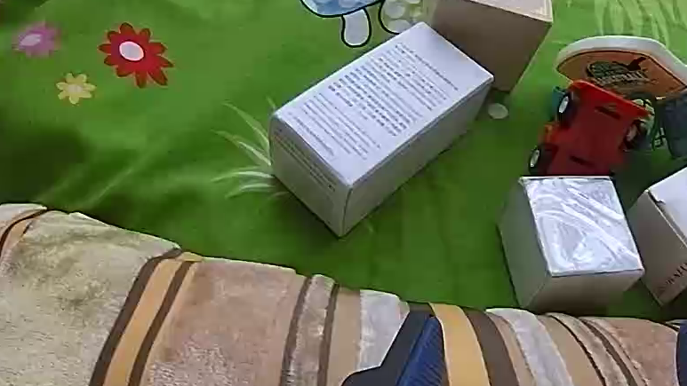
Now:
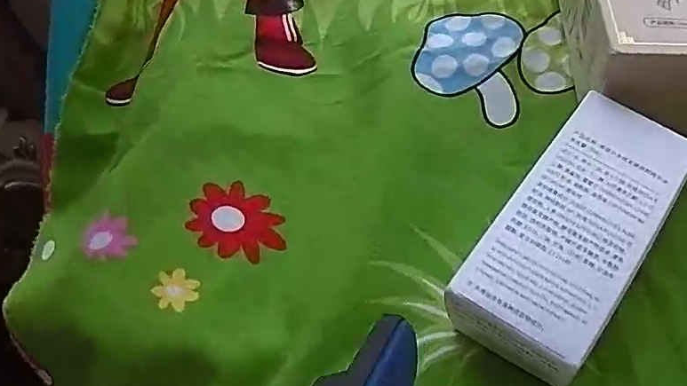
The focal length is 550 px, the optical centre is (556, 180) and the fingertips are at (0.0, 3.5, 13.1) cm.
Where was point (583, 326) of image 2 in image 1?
[362, 160]
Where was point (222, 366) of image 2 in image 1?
[90, 151]
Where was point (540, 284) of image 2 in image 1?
[341, 126]
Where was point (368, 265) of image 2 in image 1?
[221, 105]
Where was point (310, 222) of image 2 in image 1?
[190, 72]
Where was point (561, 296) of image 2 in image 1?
[353, 138]
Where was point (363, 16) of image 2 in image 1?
out of view
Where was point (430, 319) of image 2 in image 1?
[256, 161]
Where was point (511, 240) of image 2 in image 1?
[329, 95]
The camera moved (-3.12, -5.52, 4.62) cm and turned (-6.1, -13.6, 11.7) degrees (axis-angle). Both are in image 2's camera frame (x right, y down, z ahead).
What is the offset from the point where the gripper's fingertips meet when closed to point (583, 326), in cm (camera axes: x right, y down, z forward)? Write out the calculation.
Same point in image 1: (362, 160)
Lens distortion: small
Without the rotation = (362, 160) rotated by (6.1, 13.6, -11.7) degrees = (493, 129)
Disparity in y = 129 − 326 = -197 px
Pixels from centre = 129 − 180 = -51 px
Depth = (focal length × move down − pixels from centre × move ahead) / disparity = (550 × (-5.52) − (-51) × 4.62) / (-197) = (-3036 − (-235.62)) / (-197) = -2800.38 / (-197) = 14.2 cm
Right of the camera = (x − centre x) × depth / focal length = (583 − 556) × 14.2 / 550 = 0.7 cm
Down from the camera = (y − centre y) × depth / focal length = (326 − 180) × 14.2 / 550 = 3.8 cm
Offset = (right, down, depth) − fingertips = (0.7, 3.8, 14.2) − (0.0, 3.5, 13.1) = (0.7, 0.3, 1.1) cm
Would the fingertips close on that exact spot? maybe
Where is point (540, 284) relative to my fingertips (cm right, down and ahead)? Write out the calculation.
Same point in image 1: (341, 126)
Lens distortion: small
Without the rotation = (341, 126) rotated by (6.1, 13.6, -11.7) degrees = (467, 101)
Disparity in y = 101 − 284 = -183 px
Pixels from centre = 101 − 180 = -79 px
Depth = (focal length × move down − pixels from centre × move ahead) / disparity = (550 × (-5.52) − (-79) × 4.62) / (-183) = (-3036 − (-364.98)) / (-183) = -2671.02 / (-183) = 14.6 cm
Right of the camera = (x − centre x) × depth / focal length = (540 − 556) × 14.6 / 550 = -0.4 cm
Down from the camera = (y − centre y) × depth / focal length = (284 − 180) × 14.6 / 550 = 2.8 cm
Offset = (right, down, depth) − fingertips = (-0.4, 2.8, 14.6) − (0.0, 3.5, 13.1) = (-0.4, -0.7, 1.5) cm
Would the fingertips close on that exact spot? no
